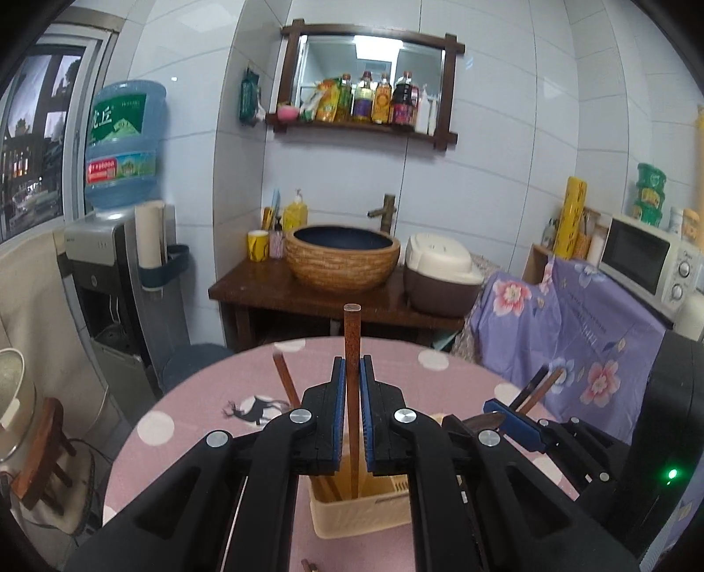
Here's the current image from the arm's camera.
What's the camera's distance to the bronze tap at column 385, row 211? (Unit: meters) 1.002 meters.
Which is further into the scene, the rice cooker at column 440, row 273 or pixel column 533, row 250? Pixel column 533, row 250.
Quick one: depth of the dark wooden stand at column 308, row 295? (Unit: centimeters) 80.2 centimeters.
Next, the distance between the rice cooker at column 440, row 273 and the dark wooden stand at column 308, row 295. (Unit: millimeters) 386 millimeters.
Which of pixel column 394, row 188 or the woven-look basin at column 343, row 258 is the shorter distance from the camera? The woven-look basin at column 343, row 258.
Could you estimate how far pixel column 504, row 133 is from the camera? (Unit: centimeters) 90.0 centimeters.
